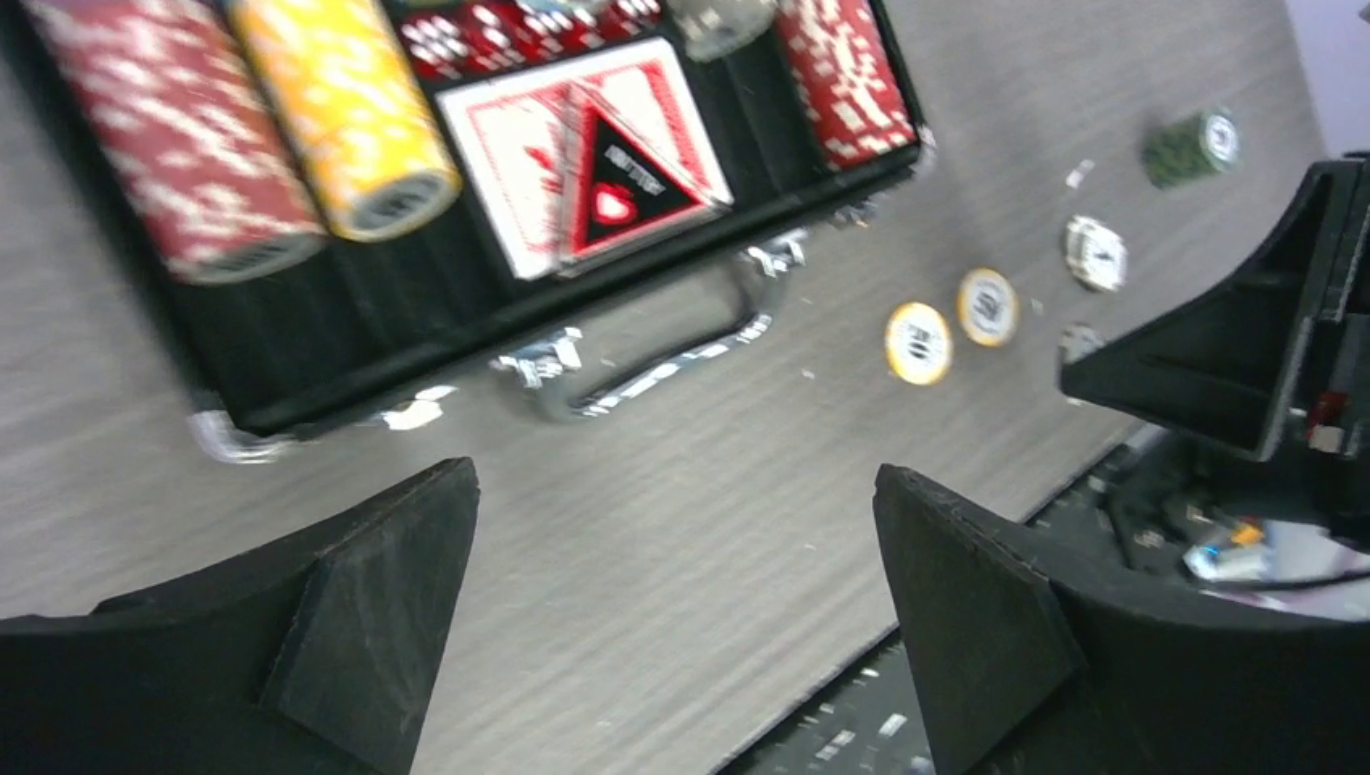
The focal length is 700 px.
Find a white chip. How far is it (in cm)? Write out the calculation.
Position in the image: (915, 331)
Endpoints: (918, 304), (918, 385)
Span in the image = 385 − 304 = 81 px
True span ≈ 4.0 cm
Distance from the camera = focal length × true span / span in the image = 700 × 4.0 / 81 = 34.6 cm
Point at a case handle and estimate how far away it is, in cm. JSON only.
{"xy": [540, 362], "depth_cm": 23.3}
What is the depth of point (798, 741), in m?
0.308
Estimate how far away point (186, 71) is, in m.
0.181
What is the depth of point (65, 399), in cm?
20.4
